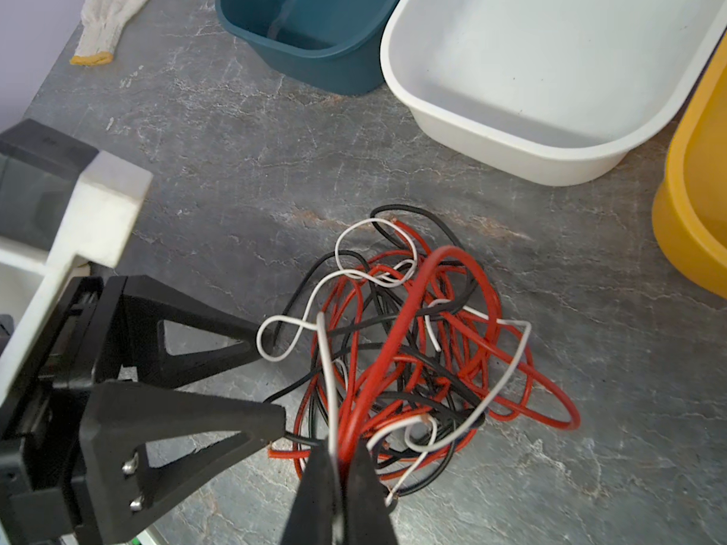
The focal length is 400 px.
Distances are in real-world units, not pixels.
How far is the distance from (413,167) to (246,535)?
0.267m

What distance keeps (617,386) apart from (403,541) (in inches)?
5.80

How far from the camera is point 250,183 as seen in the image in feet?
1.109

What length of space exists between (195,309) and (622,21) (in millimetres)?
318

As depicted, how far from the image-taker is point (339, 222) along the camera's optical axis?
0.997 ft

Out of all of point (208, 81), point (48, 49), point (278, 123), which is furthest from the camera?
point (48, 49)

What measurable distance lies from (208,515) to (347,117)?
29.9cm

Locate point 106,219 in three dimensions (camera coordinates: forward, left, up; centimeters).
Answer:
(12.5, 8.5, 1.7)

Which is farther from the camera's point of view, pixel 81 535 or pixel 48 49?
pixel 48 49

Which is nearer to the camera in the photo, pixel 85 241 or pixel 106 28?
pixel 85 241

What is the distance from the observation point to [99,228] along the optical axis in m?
0.125

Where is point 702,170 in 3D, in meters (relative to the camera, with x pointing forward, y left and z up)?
(0.236, -0.191, 0.055)

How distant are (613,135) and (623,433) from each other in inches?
6.37

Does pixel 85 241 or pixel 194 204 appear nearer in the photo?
pixel 85 241

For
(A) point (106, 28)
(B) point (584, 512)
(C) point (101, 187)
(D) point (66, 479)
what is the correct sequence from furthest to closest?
(A) point (106, 28) → (B) point (584, 512) → (D) point (66, 479) → (C) point (101, 187)

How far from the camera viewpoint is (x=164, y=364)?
21.7 centimetres

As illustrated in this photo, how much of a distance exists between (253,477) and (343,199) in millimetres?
198

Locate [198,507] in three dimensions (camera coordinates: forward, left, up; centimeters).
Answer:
(29.4, 12.0, -15.8)

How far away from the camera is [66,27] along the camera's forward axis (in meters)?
0.499

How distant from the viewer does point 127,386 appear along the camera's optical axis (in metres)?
0.151

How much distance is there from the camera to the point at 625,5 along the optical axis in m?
0.267

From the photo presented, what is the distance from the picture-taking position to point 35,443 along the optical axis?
13.6 cm

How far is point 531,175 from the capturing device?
0.810 ft
